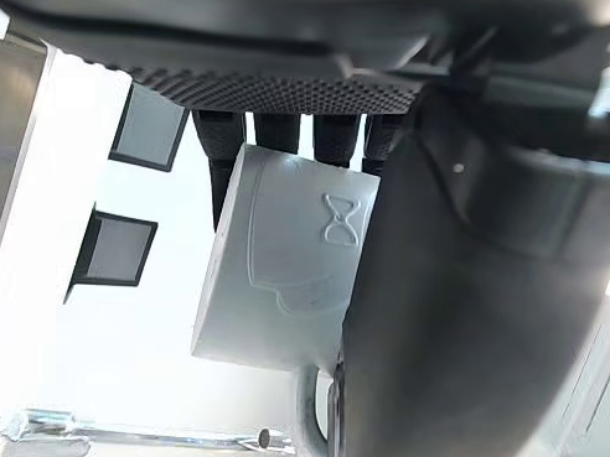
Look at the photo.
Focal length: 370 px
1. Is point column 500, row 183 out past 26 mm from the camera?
yep
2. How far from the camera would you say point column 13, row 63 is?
383 mm
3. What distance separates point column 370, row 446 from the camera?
71 mm
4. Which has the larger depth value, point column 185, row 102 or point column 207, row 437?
point column 207, row 437
